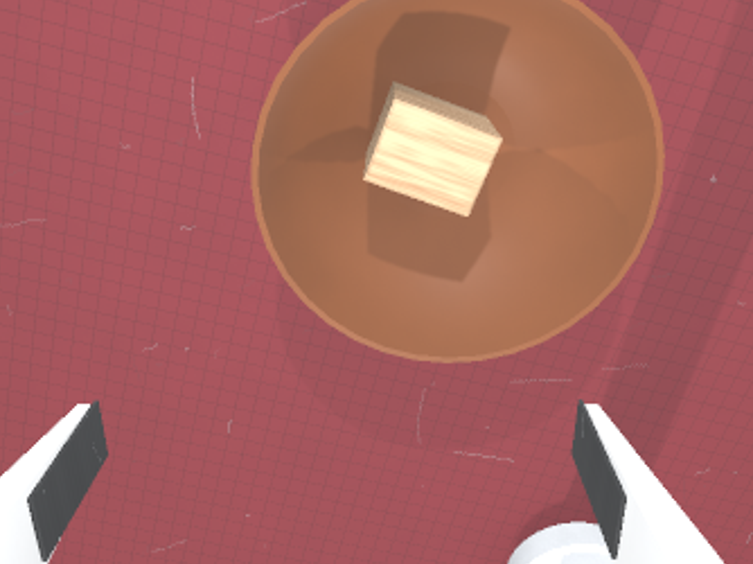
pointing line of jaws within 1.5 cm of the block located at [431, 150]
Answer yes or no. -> no
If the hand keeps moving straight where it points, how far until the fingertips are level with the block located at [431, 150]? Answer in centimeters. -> approximately 16.1 cm
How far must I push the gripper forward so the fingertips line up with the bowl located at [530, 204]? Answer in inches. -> approximately 8.1 in
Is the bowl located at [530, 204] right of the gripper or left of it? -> right
